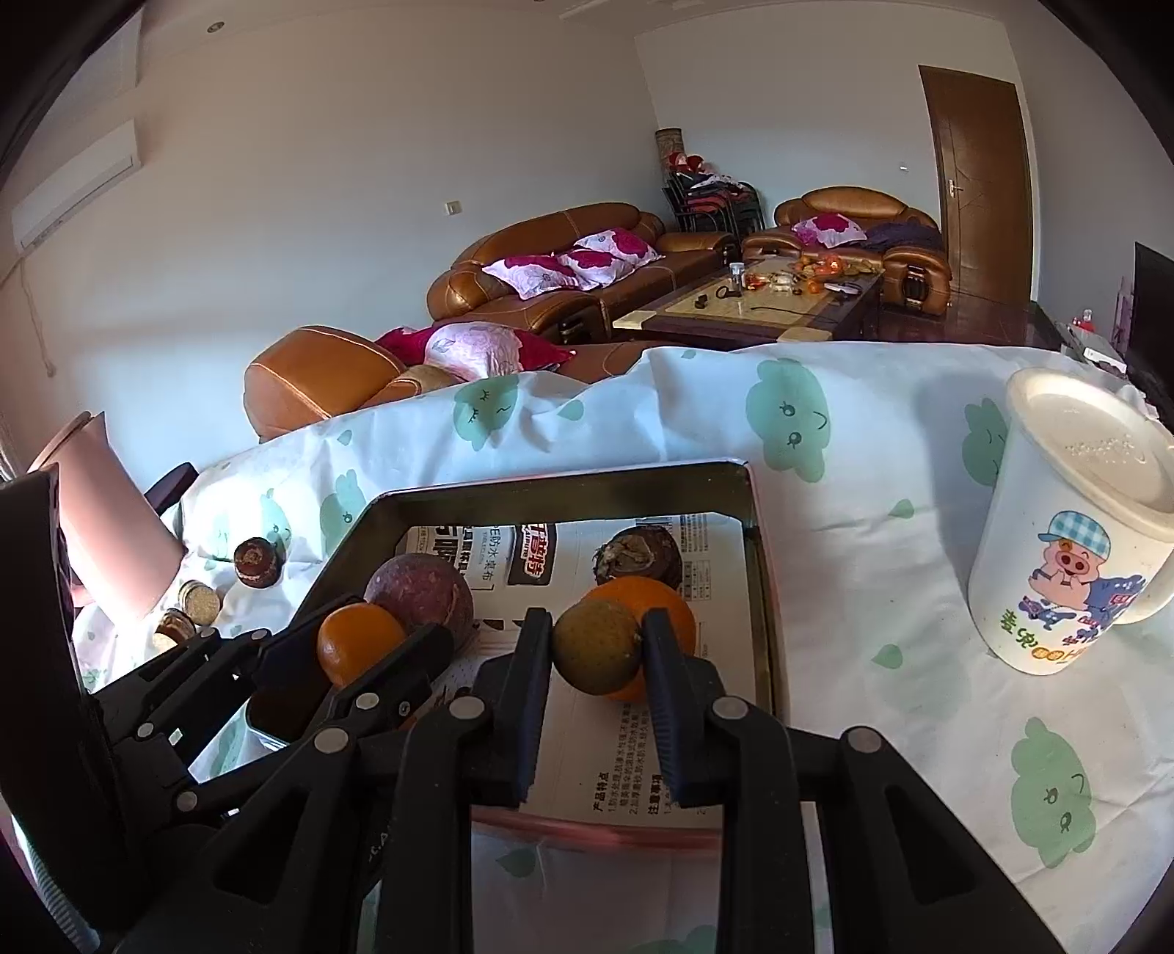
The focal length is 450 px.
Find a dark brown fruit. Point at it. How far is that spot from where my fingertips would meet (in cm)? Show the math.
Where the fingertips would meet: pixel (596, 629), depth ≈ 12.9 cm
Dark brown fruit: pixel (637, 551), depth ≈ 18.8 cm
Ahead = object depth − fingertip depth = 18.8 − 12.9 = 5.9 cm
Right of the fingertips ≈ 1.8 cm
Down from the fingertips ≈ -1.7 cm
Straight-line distance = √(ahead² + right² + down²) = √(5.9² + 1.8² + (-1.7)²) = 6.4 cm
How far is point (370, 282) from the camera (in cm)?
205.7
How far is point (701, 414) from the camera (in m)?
0.220
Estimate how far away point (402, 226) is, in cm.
206.5
